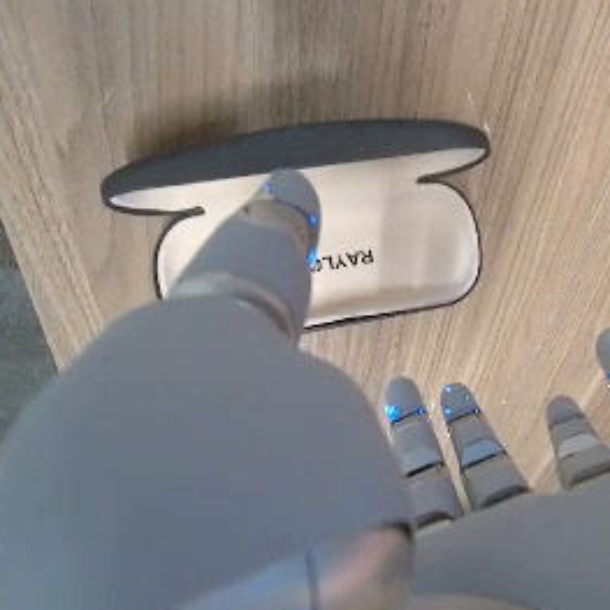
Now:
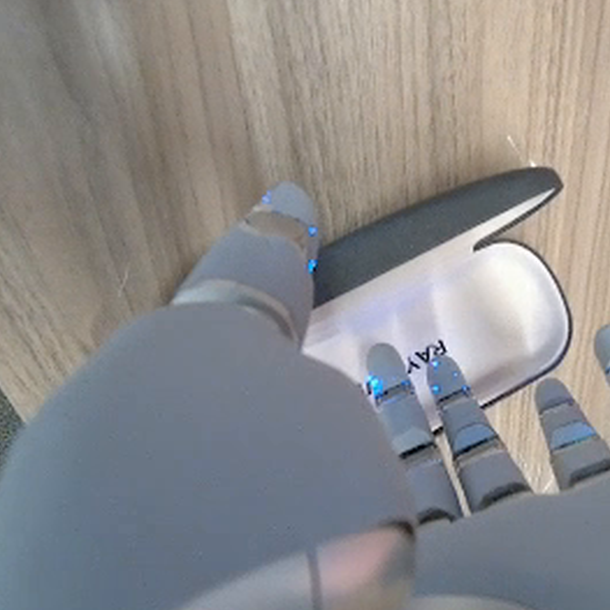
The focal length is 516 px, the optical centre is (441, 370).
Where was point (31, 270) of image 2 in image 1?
[25, 62]
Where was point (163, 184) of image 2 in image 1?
[156, 28]
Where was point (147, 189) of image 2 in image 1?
[141, 27]
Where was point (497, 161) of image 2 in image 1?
[454, 111]
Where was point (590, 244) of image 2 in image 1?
[525, 216]
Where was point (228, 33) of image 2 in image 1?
out of view
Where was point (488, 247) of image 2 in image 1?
[428, 184]
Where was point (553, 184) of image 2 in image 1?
[486, 148]
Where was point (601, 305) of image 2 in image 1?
[525, 273]
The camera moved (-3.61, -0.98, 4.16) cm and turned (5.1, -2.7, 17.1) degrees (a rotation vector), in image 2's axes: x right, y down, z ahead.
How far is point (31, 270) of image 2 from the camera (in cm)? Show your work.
Same point in image 1: (25, 62)
Lens distortion: small, but non-square pixels can throw off triangulation
Depth by eye ≈ 17.1 cm
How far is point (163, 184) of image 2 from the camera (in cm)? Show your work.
Same point in image 1: (156, 28)
Lens distortion: small, but non-square pixels can throw off triangulation
Depth by eye ≈ 17.4 cm
